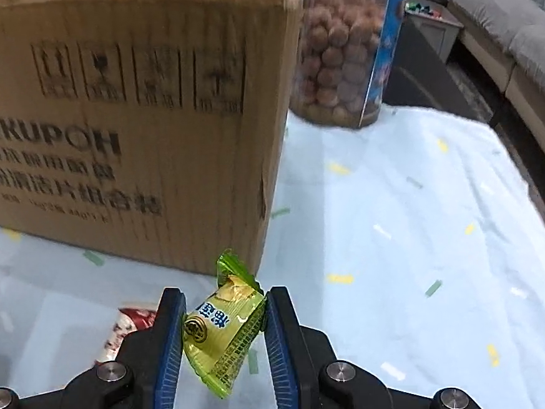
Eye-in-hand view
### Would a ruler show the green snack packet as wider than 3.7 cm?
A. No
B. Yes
A. No

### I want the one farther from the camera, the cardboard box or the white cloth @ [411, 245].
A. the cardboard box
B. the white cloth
B. the white cloth

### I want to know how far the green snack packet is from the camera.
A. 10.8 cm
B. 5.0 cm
A. 10.8 cm

